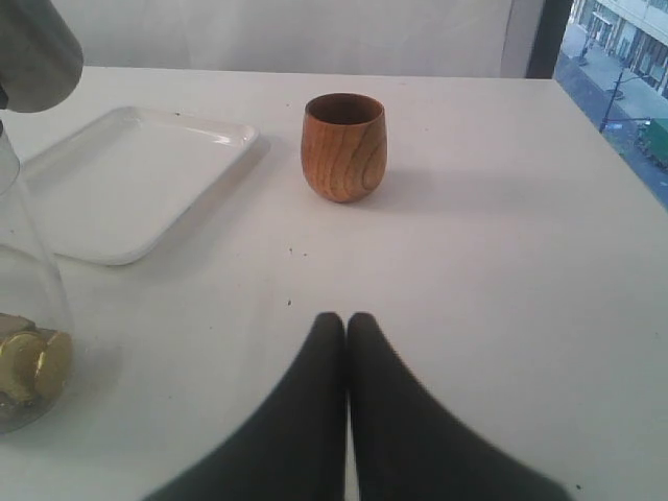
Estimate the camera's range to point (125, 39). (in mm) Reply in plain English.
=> About 760 mm from the camera.
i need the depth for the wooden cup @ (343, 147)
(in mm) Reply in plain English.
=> Roughly 416 mm from the viewpoint.
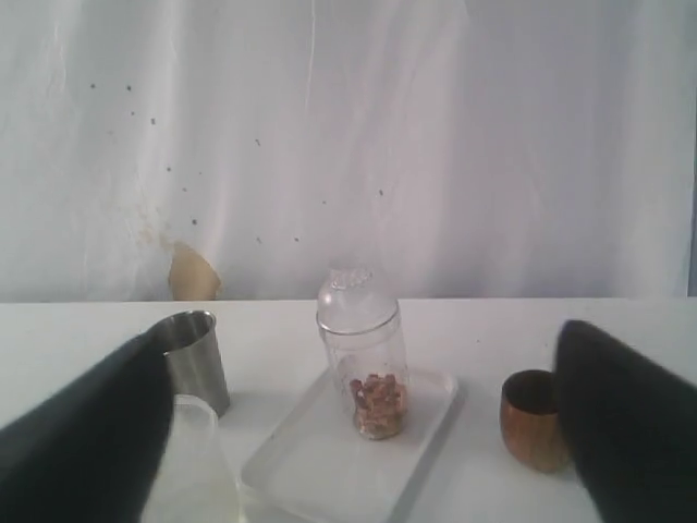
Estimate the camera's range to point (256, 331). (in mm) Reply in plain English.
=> About 856 mm from the camera.
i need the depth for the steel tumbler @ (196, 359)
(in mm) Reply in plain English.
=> Roughly 627 mm from the viewpoint.
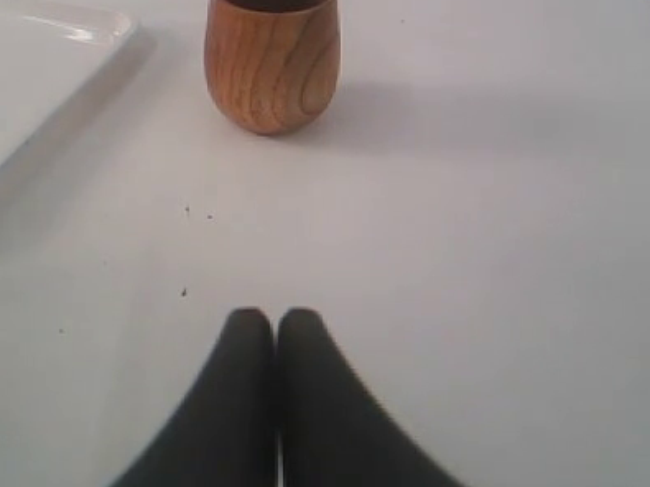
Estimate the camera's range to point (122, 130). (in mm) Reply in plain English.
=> About 450 mm from the camera.
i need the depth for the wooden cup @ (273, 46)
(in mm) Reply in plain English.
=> Roughly 408 mm from the viewpoint.
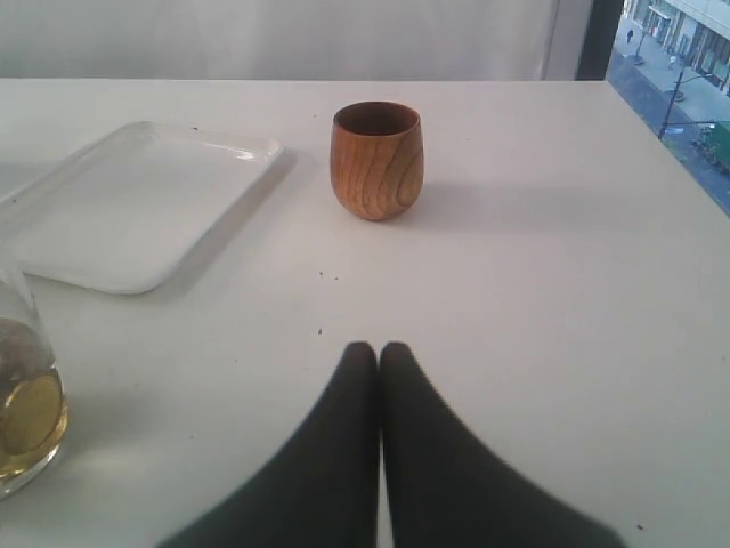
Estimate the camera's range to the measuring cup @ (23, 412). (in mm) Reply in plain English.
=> About 254 mm from the camera.
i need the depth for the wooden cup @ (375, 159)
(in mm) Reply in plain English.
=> Roughly 408 mm from the viewpoint.
